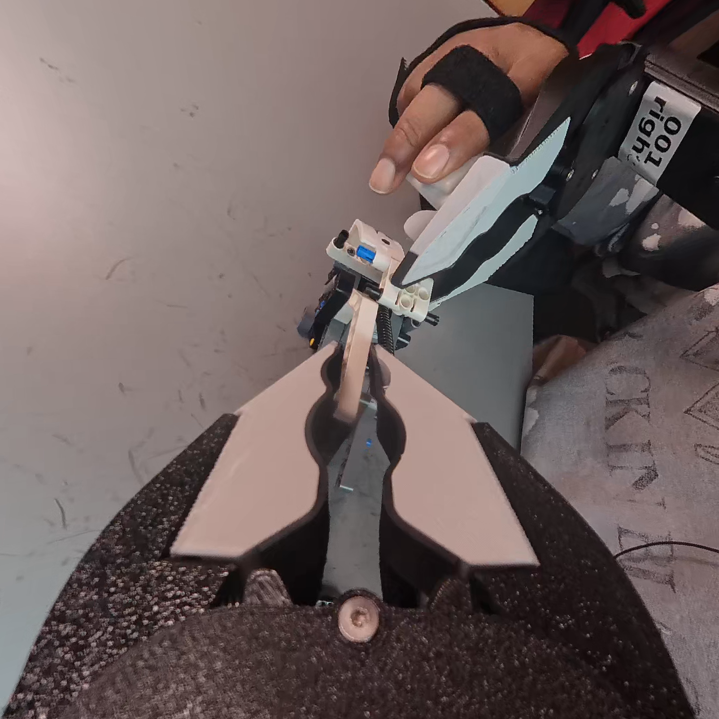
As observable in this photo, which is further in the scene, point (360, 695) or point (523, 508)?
point (523, 508)

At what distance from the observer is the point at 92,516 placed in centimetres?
16.1

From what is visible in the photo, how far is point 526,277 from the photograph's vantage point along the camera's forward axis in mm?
343

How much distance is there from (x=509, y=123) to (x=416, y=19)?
0.32 meters

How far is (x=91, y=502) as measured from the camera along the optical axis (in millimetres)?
162

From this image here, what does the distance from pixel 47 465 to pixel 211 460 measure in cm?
13.7

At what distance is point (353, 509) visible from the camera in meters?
0.22

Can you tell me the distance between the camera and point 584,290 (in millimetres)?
401

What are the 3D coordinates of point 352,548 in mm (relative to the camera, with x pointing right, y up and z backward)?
(-4, -116, -212)

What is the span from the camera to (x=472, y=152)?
0.17 metres

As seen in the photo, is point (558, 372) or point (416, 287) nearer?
point (416, 287)

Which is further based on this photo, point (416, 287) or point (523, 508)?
point (416, 287)

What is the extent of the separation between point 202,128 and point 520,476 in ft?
0.91

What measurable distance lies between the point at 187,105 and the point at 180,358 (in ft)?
0.56

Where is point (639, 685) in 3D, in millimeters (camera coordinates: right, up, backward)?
(38, -44, -46)

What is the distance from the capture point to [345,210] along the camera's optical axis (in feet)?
0.93

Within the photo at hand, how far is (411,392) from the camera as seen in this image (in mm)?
106

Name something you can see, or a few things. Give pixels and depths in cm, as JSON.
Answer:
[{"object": "white studless connector block", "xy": [364, 255], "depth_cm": 16.7}, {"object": "smooth white perforated beam", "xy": [355, 360], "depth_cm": 13.7}]
